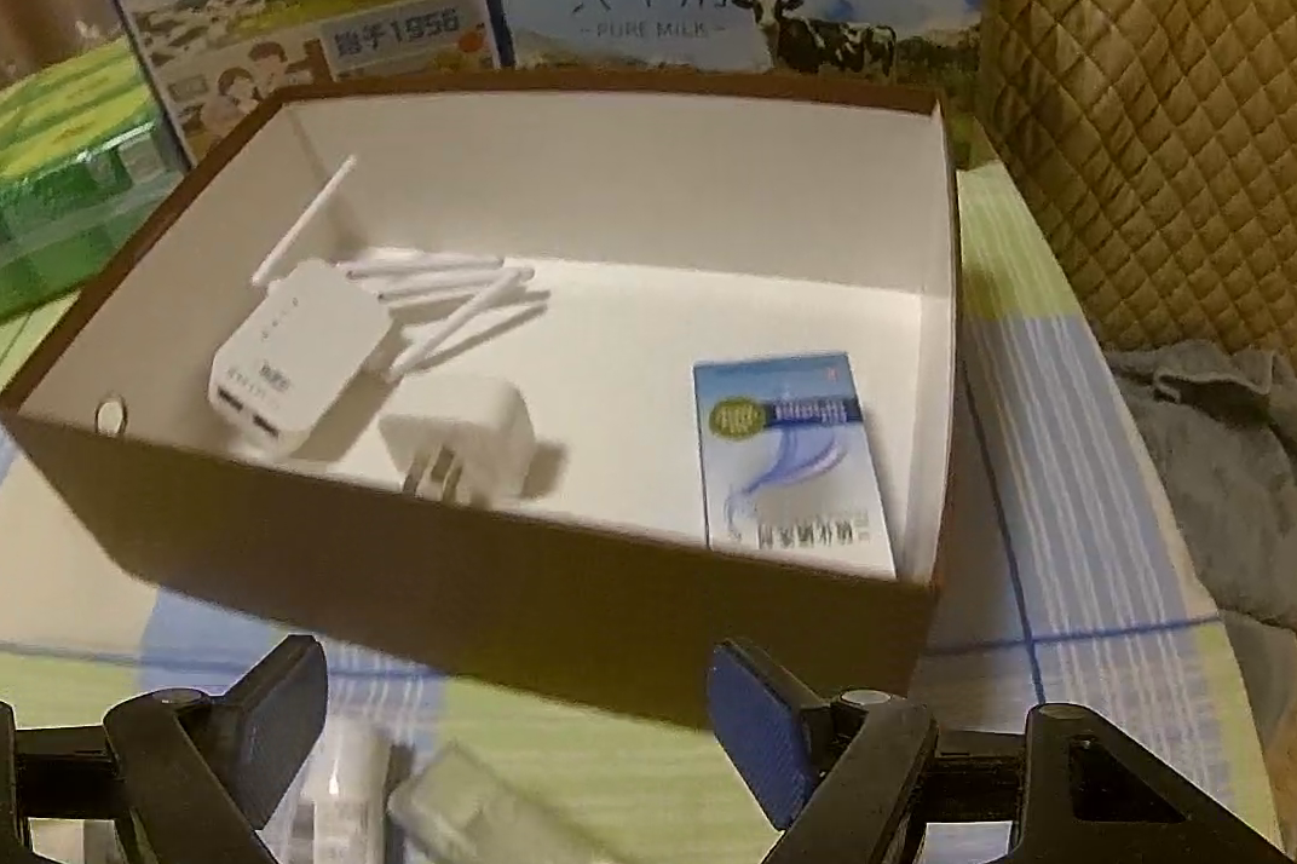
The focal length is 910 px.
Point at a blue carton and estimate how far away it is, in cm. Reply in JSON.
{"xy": [797, 460], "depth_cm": 31.1}
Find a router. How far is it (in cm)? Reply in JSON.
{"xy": [280, 375], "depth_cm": 38.5}
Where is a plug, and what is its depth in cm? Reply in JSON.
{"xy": [461, 436], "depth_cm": 34.4}
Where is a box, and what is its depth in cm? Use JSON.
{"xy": [522, 569], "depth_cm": 24.0}
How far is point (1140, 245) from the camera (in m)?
0.547
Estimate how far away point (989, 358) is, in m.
0.367
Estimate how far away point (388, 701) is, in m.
0.321
